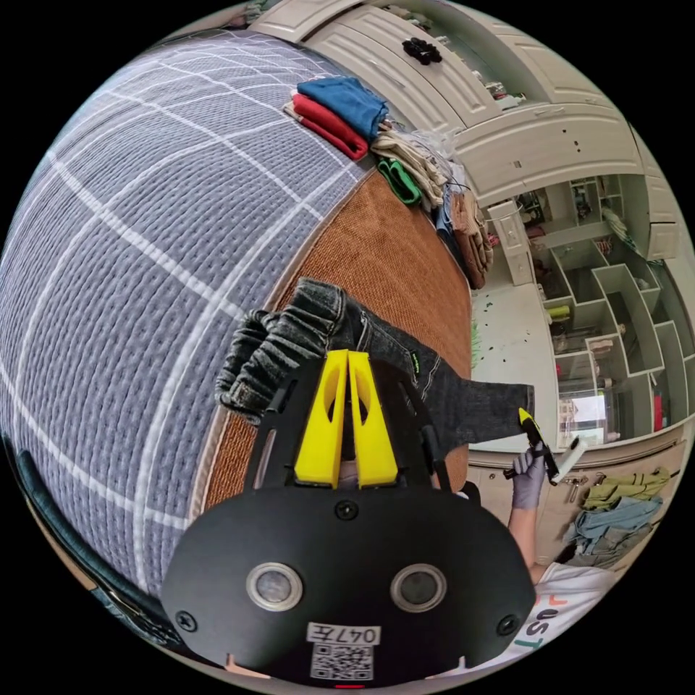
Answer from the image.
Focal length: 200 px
front-most of the surface at <247, 249>, the surface at <463, 239>:
surface at <247, 249>
more distant: the surface at <196, 274> or the surface at <502, 232>:
surface at <502, 232>
depth of the surface at <495, 312> (centimeters):
209.5
farther one between the surface at <483, 190> and the surface at <170, 397>:
surface at <483, 190>
est. distance the surface at <495, 312> to the surface at <170, 397> (centimeters):
282.2
